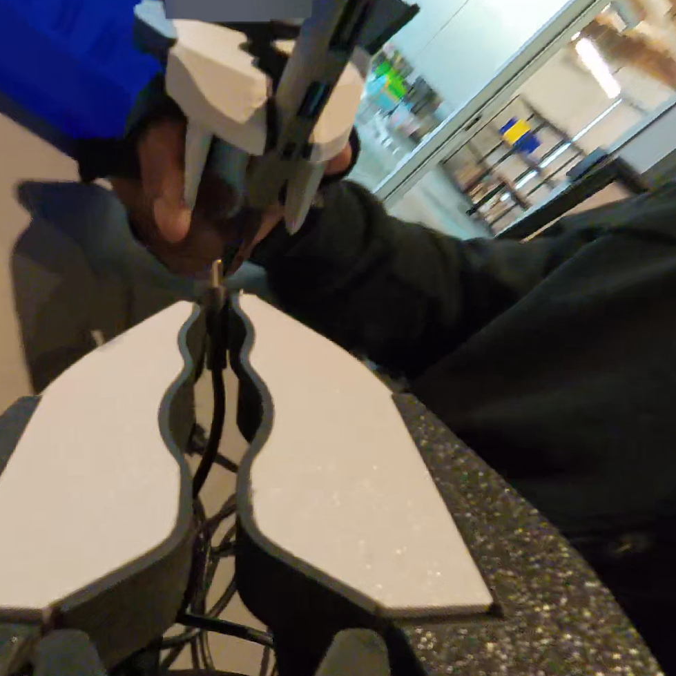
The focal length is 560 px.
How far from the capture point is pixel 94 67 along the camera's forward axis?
30.4cm

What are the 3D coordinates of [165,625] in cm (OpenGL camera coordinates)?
(-2.4, -4.0, -7.2)

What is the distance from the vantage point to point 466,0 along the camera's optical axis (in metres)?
3.917

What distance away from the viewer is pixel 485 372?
0.397 metres

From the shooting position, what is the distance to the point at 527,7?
3.607 m

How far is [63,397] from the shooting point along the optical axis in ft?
0.286

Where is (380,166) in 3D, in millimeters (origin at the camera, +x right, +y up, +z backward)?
(264, 1297, -4428)

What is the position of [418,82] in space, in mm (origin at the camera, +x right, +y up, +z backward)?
(520, 1874, -4369)

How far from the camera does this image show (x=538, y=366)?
1.257ft

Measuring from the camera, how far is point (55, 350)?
213mm

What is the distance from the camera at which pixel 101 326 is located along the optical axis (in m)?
0.245

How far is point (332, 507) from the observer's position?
78 mm

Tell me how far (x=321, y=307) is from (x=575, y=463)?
7.02 inches

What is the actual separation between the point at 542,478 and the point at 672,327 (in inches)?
4.23
